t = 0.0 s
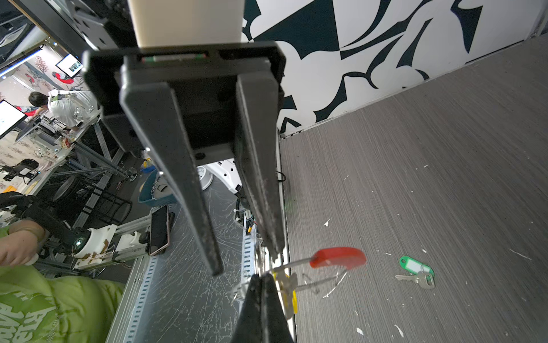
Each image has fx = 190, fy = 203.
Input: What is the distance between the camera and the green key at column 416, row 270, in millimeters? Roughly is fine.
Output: About 340 millimeters.
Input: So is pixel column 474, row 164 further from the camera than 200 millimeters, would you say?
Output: Yes.
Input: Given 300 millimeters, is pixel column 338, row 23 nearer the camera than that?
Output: No.
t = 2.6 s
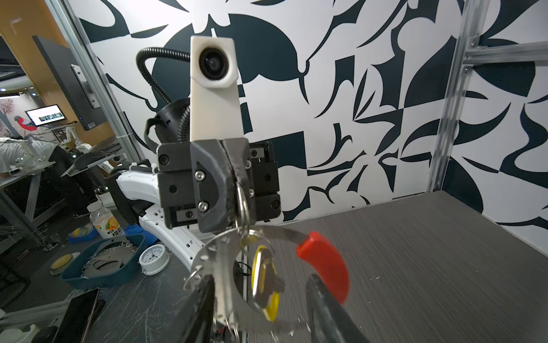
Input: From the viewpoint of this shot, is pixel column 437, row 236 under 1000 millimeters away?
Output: Yes.
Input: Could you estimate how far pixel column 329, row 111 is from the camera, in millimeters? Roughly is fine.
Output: About 617 millimeters.
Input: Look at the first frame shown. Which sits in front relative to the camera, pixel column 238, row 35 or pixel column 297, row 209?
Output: Pixel column 238, row 35.
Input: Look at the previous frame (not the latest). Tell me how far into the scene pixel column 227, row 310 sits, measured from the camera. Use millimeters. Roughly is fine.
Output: About 450 millimeters.
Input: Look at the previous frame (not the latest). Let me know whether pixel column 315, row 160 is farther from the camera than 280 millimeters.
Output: Yes.
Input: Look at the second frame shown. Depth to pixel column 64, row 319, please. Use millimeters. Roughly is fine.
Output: About 520 millimeters.
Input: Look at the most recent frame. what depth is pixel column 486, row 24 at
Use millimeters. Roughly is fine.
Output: About 504 millimeters.
